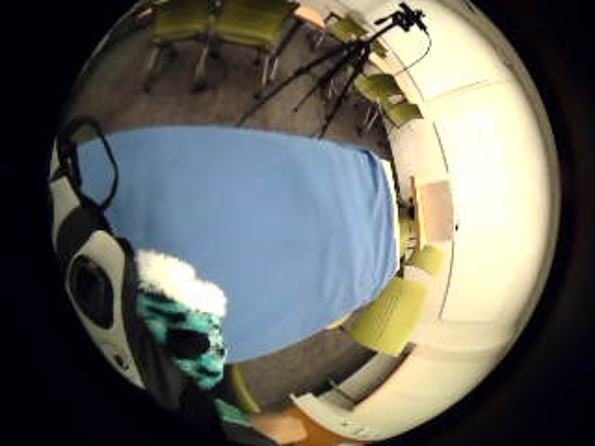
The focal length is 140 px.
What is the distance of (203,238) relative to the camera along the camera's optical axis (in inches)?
7.20

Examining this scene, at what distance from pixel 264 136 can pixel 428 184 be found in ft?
4.016

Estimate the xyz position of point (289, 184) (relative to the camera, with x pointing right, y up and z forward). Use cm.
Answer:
(-2.5, 5.7, 26.6)

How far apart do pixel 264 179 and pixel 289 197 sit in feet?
0.186

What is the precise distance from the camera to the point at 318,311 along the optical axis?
282 mm

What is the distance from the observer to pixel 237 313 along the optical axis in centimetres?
19.6

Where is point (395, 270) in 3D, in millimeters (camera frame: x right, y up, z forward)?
(373, -224, 474)

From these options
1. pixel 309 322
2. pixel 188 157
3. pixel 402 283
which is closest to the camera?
pixel 188 157

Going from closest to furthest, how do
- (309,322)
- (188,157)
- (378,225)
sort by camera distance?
1. (188,157)
2. (309,322)
3. (378,225)

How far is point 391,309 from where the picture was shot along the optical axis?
2.118 feet

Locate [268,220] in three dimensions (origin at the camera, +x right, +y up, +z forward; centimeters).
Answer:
(-5.8, -1.0, 24.1)

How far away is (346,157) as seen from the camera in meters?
0.364

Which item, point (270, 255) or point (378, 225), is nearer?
point (270, 255)

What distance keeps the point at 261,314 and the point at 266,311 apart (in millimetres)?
13

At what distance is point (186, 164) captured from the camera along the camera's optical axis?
0.564 ft

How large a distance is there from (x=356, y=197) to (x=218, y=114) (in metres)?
1.157

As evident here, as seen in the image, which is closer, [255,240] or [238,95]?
[255,240]

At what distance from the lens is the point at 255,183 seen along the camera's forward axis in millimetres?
232

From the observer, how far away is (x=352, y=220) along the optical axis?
35.1 centimetres

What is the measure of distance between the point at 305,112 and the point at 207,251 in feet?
5.116

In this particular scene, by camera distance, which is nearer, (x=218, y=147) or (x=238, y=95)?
(x=218, y=147)

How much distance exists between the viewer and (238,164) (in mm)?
218

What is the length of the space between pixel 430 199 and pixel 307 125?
1292 millimetres
